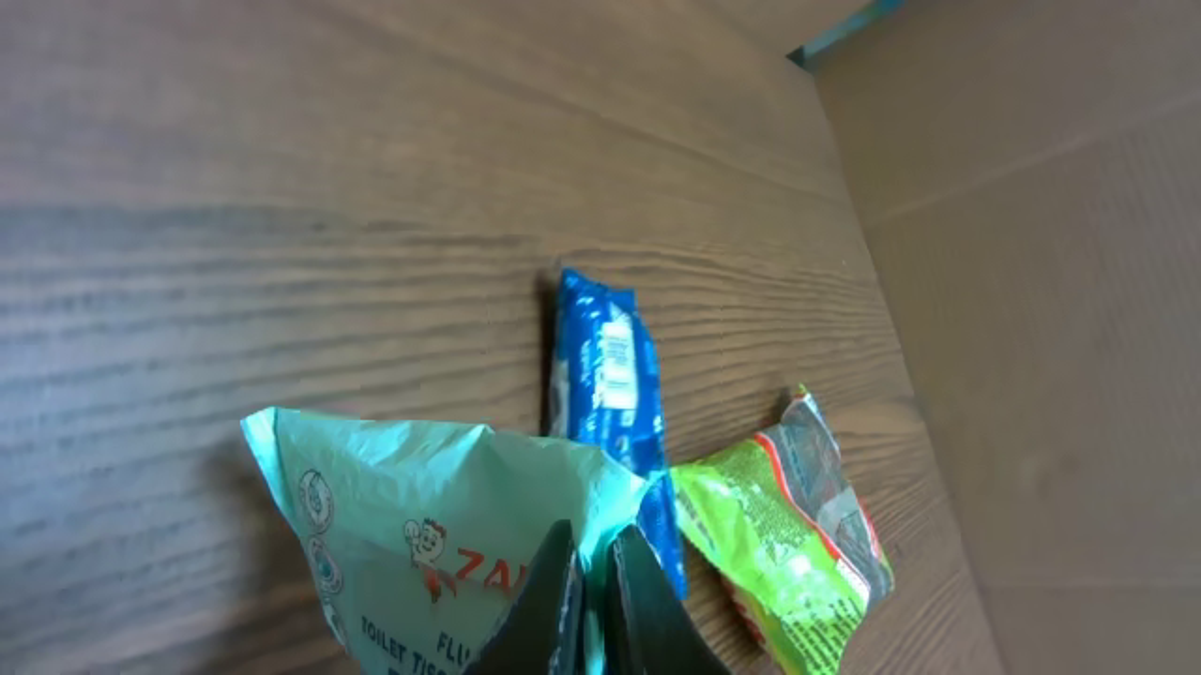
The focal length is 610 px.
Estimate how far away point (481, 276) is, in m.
0.263
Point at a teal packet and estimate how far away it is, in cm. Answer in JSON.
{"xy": [423, 503], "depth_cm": 11.1}
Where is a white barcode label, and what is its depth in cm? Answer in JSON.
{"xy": [620, 374], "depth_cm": 25.8}
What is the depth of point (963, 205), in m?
0.604
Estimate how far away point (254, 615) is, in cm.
16.7
